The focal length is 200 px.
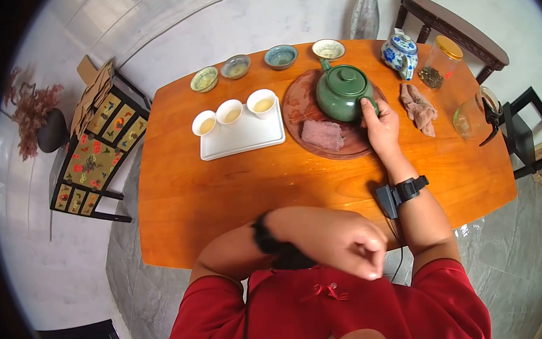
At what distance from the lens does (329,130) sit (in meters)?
0.370

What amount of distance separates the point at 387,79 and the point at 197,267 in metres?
0.608

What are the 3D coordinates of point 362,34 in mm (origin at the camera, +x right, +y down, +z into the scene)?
(532, -847, 896)

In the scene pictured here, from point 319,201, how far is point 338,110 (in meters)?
0.186

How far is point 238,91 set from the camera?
0.513 m

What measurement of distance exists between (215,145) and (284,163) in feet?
0.562

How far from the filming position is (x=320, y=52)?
0.458 m

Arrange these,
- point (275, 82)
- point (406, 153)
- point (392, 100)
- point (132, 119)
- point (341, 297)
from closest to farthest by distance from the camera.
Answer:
point (341, 297) → point (406, 153) → point (392, 100) → point (275, 82) → point (132, 119)

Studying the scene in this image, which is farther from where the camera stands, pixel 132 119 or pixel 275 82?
pixel 132 119

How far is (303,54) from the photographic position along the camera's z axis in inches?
19.25

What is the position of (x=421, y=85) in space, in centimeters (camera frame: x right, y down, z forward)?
(42.0, -24.9, 39.6)

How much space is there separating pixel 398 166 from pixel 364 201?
0.100 metres

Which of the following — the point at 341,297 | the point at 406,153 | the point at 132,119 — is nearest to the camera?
the point at 341,297

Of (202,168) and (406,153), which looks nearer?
(406,153)

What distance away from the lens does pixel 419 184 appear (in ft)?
0.902

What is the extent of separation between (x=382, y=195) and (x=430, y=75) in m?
0.414

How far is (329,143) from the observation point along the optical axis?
0.361 m

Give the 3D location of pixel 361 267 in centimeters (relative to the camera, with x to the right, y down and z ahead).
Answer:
(9.5, 10.6, 17.4)

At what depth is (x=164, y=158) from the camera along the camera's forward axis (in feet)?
1.618

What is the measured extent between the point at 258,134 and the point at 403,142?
1.091 ft

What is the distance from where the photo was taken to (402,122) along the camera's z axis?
38.0cm

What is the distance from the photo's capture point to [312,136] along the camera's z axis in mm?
367

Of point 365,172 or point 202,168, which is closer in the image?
point 365,172
